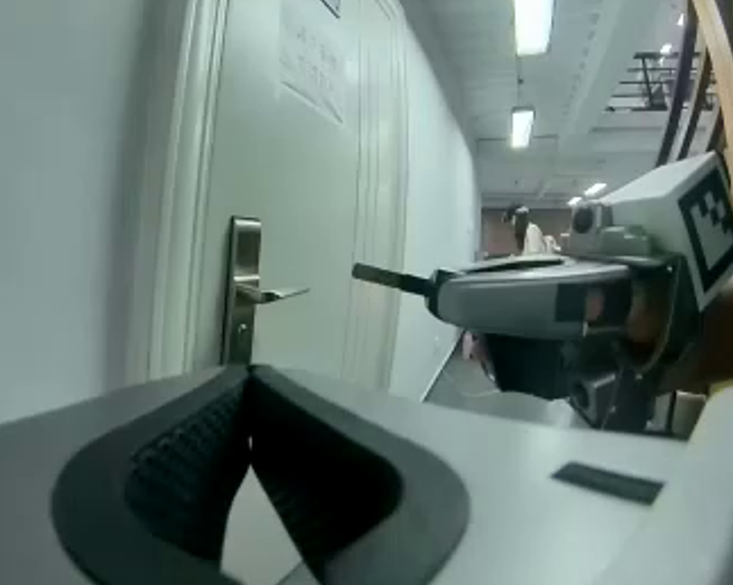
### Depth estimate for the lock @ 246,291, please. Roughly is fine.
569 millimetres

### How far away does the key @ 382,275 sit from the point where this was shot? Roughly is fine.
217 millimetres

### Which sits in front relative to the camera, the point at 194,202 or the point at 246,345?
the point at 194,202

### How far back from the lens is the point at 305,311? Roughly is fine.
793 millimetres

